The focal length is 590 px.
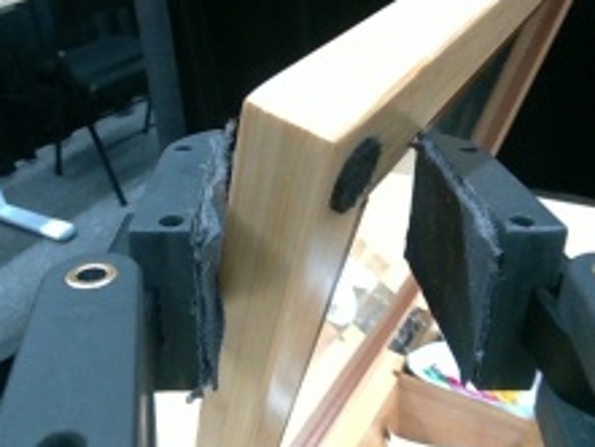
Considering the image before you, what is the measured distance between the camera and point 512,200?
0.275 feet

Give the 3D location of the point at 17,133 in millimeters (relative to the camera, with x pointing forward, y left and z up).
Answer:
(2239, 1098, 353)

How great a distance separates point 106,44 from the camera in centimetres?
205.9

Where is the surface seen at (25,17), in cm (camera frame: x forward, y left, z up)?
(215.1, 103.4, 78.3)

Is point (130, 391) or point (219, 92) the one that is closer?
point (130, 391)

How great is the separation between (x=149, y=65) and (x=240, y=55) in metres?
0.24

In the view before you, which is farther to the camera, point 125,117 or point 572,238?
point 125,117

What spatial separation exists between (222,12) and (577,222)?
1097 millimetres

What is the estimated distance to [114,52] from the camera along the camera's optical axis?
1.98 meters

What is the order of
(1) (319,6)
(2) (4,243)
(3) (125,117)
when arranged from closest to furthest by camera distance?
(1) (319,6) < (2) (4,243) < (3) (125,117)

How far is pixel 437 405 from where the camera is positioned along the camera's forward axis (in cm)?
30.2

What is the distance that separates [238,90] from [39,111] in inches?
47.13

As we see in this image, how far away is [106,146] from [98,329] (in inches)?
94.11

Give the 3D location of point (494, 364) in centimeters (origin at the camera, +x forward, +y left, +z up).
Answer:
(8.5, -2.8, -2.0)

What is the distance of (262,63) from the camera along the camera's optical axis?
4.664ft

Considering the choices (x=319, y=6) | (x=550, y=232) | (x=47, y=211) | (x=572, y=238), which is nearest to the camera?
(x=550, y=232)

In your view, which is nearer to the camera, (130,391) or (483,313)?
(130,391)

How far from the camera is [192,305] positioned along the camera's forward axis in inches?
3.18

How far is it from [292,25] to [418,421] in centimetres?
115.8

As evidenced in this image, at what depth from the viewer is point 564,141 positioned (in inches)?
39.92

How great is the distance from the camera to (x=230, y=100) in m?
1.56

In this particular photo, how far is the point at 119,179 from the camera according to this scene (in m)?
2.08

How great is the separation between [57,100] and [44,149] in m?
0.41
